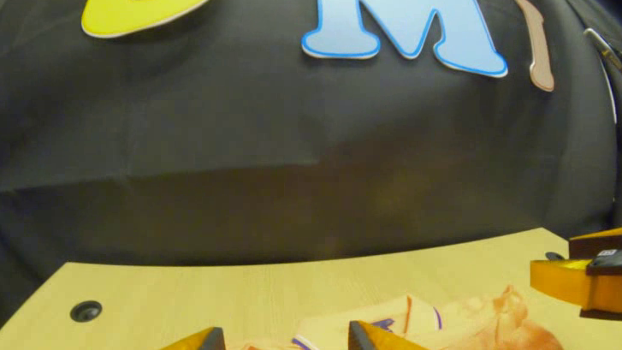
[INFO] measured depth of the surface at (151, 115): 14 inches.
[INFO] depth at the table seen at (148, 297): 12 inches.
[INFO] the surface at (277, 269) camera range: 16 inches.
